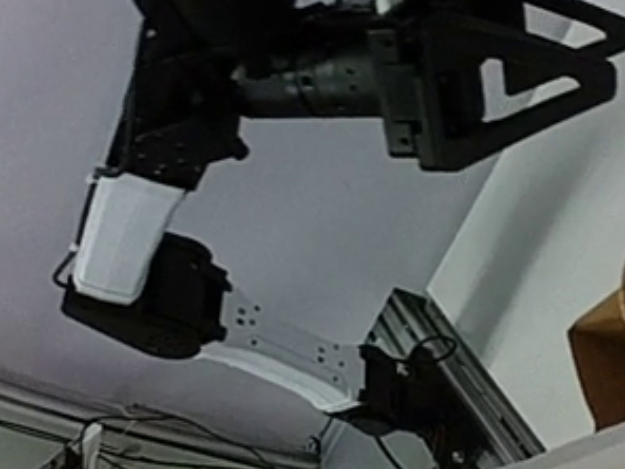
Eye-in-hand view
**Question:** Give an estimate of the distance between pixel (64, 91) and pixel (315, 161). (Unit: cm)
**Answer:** 30.7

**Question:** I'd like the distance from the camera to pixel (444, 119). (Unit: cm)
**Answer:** 29.5

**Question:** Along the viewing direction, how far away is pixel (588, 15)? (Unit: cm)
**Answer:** 33.0

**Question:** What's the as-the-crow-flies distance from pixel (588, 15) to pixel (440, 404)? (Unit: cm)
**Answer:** 58.0

